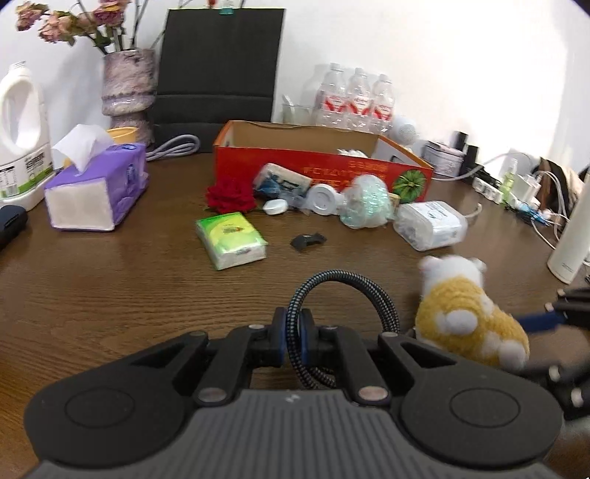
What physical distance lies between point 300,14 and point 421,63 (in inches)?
13.73

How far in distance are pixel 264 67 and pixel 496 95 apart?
764 mm

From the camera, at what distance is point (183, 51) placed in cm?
42.5

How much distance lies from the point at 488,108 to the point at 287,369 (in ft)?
3.17

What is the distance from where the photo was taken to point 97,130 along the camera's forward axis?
0.28 metres

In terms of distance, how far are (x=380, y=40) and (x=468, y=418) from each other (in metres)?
0.78

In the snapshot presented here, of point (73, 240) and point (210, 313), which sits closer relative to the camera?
point (210, 313)

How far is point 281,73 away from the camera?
575mm

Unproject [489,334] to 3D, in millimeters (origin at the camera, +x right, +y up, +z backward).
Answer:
(129, -58, -142)

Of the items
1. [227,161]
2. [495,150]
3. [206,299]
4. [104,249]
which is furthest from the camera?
[495,150]

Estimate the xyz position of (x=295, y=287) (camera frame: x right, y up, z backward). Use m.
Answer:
(0.002, -0.036, -0.243)

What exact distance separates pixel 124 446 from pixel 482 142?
103.5cm

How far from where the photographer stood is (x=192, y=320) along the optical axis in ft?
0.64

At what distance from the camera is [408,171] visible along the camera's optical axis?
1.249 ft

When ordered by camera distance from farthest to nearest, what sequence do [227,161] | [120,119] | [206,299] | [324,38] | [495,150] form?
[495,150] → [324,38] → [120,119] → [227,161] → [206,299]

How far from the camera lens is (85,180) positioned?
0.751 ft

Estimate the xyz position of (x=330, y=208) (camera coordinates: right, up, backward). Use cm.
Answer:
(4.7, 4.9, -35.0)

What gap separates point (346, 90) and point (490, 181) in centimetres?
51.2

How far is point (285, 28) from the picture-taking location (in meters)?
0.51

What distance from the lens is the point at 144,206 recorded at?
12.88 inches

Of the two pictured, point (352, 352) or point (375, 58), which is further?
point (375, 58)

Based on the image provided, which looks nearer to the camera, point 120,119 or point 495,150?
point 120,119

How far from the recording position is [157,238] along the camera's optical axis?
27.4cm
